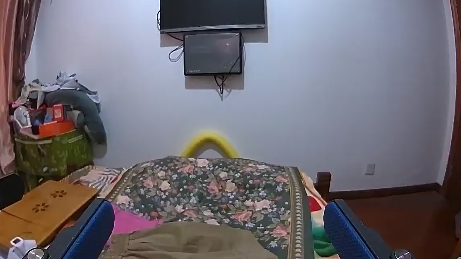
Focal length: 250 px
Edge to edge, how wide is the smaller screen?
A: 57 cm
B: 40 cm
B
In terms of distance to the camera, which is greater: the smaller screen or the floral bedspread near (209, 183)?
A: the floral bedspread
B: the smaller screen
B
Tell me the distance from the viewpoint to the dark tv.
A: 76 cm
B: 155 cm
B
